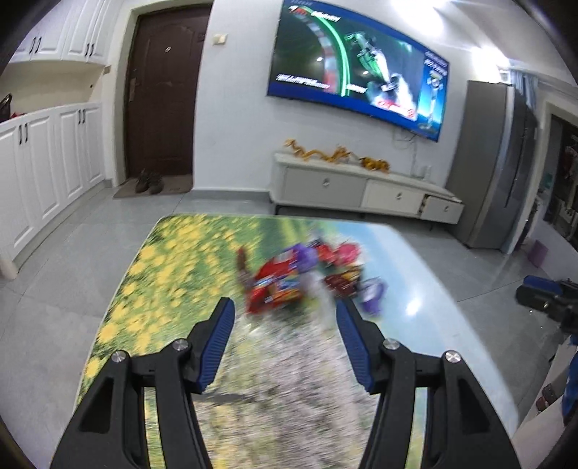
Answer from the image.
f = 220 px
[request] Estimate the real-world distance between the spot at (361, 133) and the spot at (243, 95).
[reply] about 0.934 m
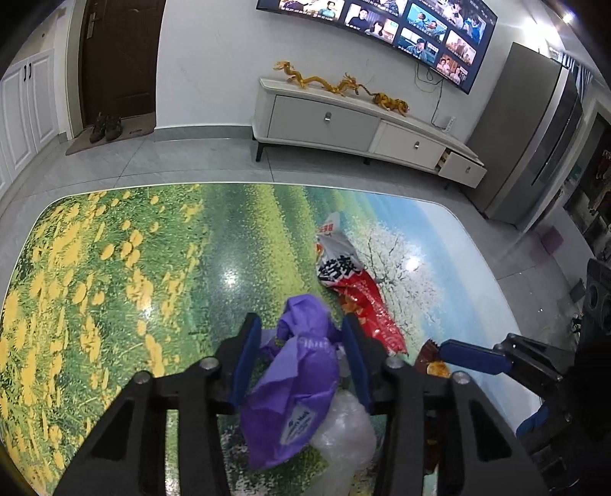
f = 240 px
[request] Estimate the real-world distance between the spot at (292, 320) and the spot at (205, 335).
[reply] about 0.063 m
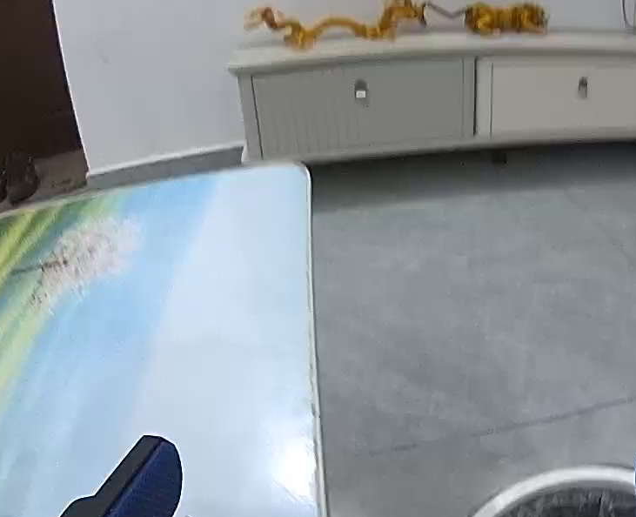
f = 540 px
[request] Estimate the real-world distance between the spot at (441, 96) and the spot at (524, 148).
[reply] about 0.466 m
